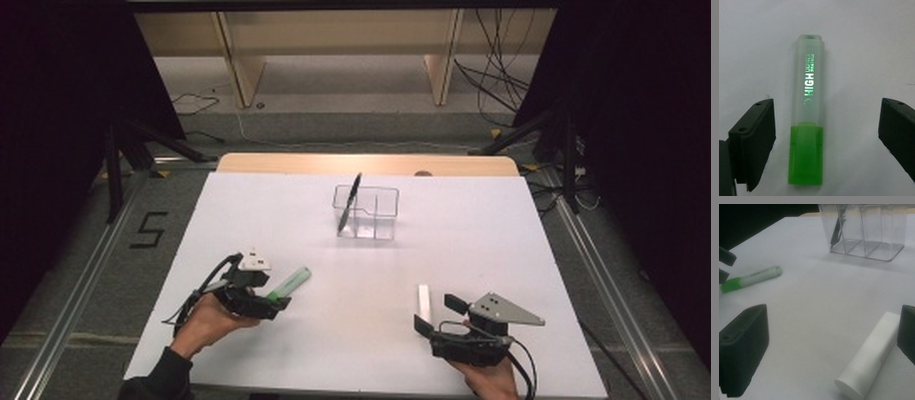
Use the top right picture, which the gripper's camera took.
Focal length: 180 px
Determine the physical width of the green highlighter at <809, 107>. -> 25 millimeters
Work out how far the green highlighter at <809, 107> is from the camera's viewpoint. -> Roughly 141 millimeters from the viewpoint.
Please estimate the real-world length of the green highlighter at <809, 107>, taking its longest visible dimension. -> 118 millimeters, roughly.
